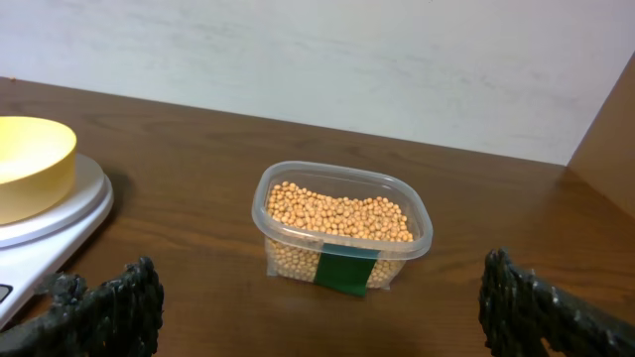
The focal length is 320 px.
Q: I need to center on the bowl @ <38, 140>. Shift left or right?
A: left
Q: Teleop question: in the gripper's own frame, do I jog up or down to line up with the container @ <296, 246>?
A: down
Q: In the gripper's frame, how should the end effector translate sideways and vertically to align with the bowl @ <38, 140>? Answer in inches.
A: left: 10.5 inches, then down: 0.9 inches
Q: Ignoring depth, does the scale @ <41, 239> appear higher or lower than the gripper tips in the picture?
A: higher
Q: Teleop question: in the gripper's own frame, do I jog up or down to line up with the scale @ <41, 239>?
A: down
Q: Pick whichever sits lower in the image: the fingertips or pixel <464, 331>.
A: pixel <464, 331>
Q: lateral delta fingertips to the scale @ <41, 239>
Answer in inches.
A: left: 9.0 inches
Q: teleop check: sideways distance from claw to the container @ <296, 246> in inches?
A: left: 0.6 inches
